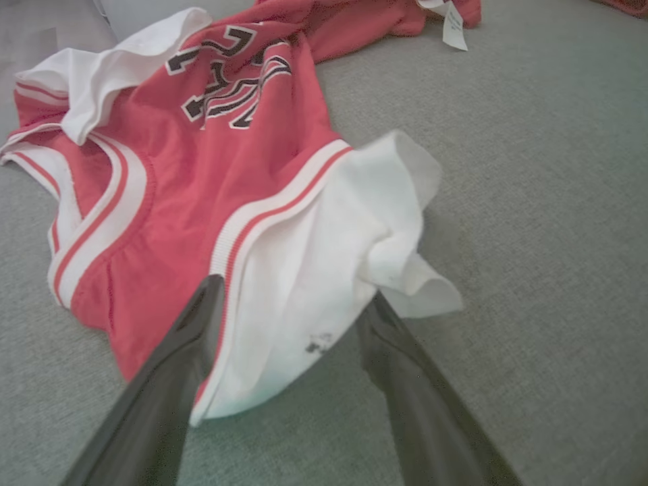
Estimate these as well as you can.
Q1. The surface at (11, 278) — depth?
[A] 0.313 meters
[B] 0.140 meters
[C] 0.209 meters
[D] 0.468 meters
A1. B

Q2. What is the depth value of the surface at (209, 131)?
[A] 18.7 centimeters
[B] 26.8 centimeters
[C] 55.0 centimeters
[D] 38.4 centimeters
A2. A

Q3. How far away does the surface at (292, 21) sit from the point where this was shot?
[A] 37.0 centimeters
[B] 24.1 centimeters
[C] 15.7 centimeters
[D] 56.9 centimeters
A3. B

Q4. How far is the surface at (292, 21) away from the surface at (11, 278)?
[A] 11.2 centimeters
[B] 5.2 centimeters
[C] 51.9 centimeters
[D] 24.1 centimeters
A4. D

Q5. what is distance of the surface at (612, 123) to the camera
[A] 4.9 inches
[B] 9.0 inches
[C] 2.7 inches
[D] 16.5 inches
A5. B

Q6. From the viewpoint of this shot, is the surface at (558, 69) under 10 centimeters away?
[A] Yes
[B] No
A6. B

